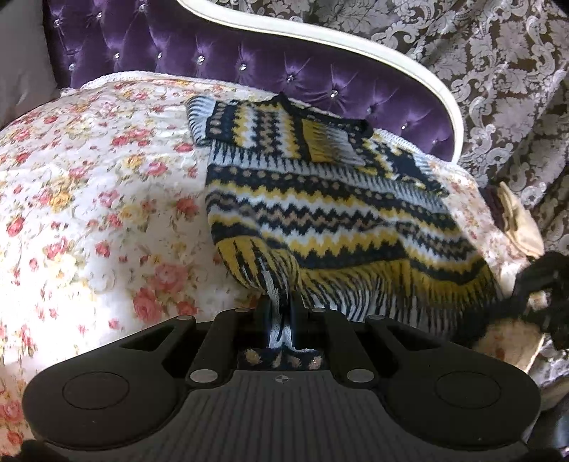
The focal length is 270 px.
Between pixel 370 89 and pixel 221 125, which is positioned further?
pixel 370 89

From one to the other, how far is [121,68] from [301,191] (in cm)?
47.3

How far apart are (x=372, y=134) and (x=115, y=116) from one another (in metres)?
0.455

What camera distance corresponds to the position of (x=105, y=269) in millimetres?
178

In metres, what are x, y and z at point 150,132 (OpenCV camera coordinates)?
(-0.168, -0.134, 0.292)

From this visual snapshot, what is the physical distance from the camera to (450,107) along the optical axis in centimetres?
49.6

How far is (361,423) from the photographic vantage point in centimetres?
4.3

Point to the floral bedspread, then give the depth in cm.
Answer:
(88, 199), 20.4 cm

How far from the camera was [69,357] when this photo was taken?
0.136 m

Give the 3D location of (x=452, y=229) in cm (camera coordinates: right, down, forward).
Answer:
(27.2, -1.2, 35.7)

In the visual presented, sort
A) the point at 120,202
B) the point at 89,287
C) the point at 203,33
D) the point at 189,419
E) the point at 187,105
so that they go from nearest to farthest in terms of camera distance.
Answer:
1. the point at 189,419
2. the point at 89,287
3. the point at 120,202
4. the point at 187,105
5. the point at 203,33

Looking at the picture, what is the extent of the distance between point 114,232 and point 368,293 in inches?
9.03

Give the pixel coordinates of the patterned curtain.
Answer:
(498, 70)

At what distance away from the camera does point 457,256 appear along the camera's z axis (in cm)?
31.8

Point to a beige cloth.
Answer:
[518, 228]

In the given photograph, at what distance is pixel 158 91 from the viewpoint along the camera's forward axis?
1.207ft

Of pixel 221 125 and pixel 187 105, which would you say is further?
pixel 187 105

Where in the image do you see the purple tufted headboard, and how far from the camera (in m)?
(249, 67), 0.445 m

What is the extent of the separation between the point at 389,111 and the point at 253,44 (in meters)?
0.317

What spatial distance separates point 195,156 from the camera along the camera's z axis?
0.289m

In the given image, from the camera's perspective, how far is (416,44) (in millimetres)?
435
